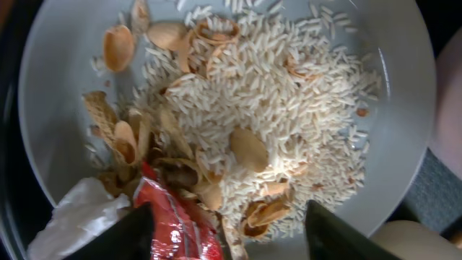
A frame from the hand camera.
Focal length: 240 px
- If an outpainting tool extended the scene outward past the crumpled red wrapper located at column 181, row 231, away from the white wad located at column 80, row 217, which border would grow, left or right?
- right
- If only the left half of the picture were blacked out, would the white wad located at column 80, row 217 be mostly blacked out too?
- yes
